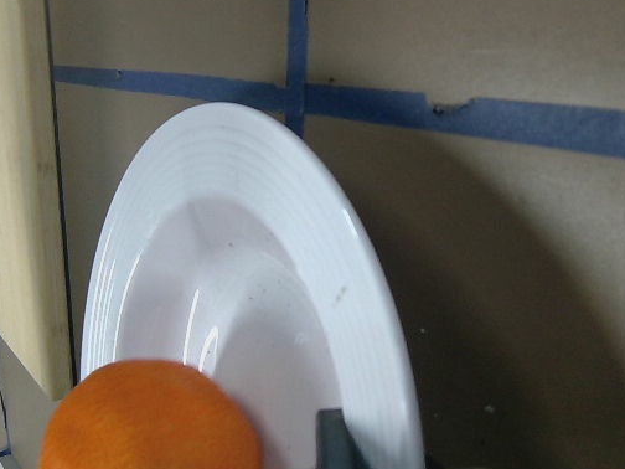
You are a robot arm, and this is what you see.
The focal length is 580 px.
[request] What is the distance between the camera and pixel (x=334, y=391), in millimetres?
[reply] Estimated at 177 mm.
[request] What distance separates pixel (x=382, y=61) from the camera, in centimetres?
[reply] Pixel (x=382, y=61) sits about 16.5 cm away.
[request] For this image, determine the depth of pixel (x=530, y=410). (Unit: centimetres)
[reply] About 14.6 cm.
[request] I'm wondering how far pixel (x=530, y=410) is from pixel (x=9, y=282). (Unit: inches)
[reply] Roughly 17.1 in in a straight line.
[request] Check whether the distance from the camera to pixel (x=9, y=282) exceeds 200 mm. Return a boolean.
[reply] true
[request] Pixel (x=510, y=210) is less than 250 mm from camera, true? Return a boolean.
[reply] true
